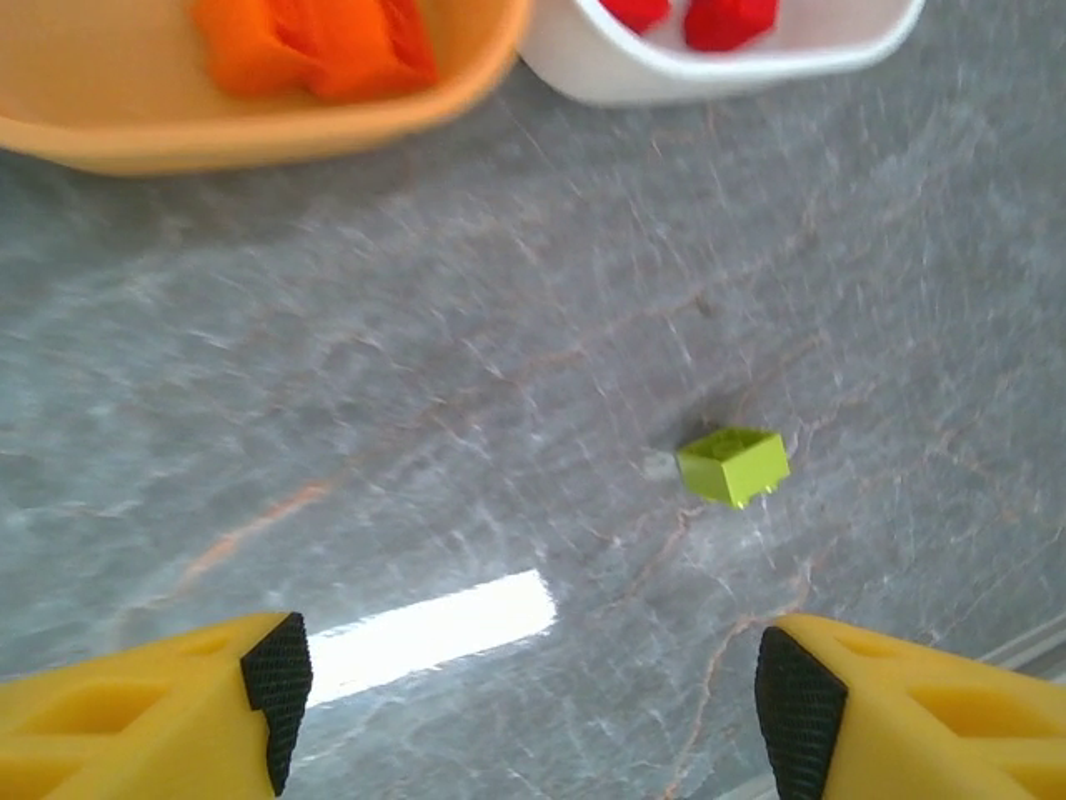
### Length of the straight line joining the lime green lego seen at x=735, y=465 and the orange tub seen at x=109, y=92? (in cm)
Approx. 24.8 cm.

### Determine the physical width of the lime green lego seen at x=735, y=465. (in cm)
Approx. 4.3 cm.

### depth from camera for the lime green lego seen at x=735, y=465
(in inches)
Approx. 10.3 in.

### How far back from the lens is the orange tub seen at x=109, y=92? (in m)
Approx. 0.194 m.

